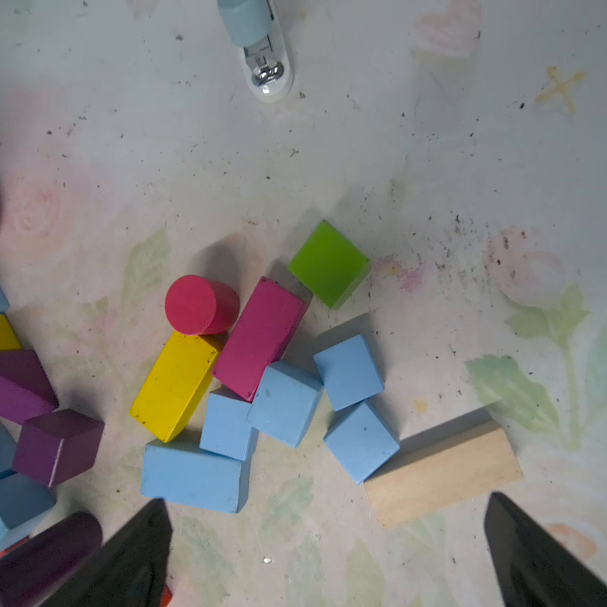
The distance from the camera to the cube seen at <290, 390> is 0.170 meters.
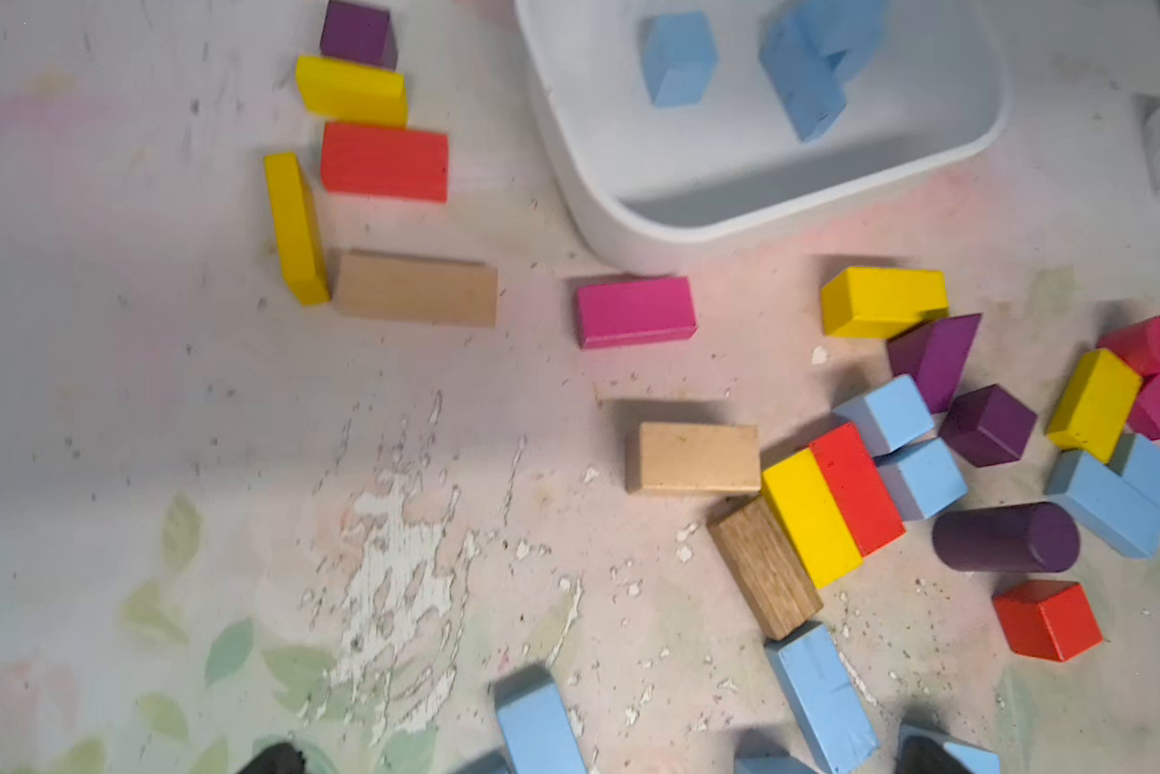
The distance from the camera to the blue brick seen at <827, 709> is 0.281 meters.
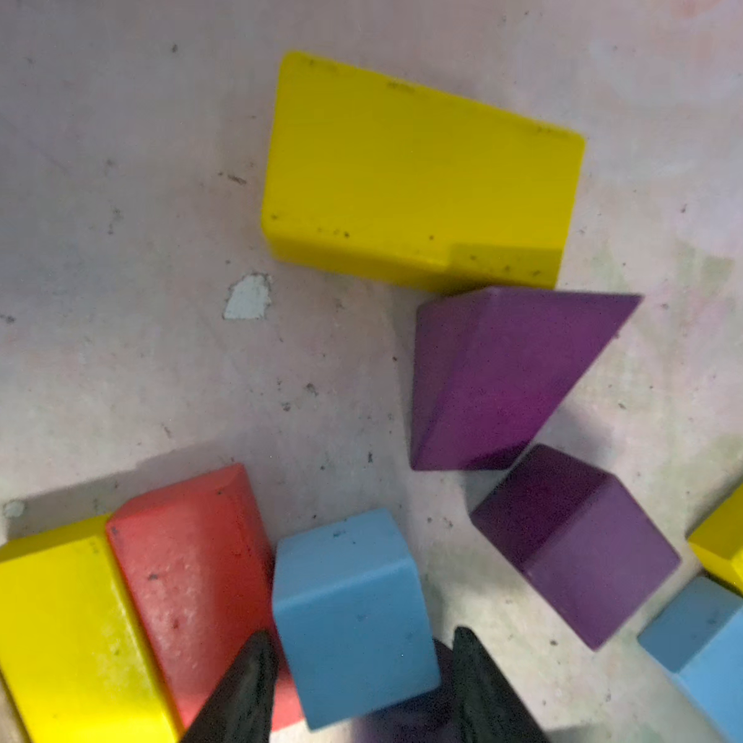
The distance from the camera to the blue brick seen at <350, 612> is 0.083 meters.
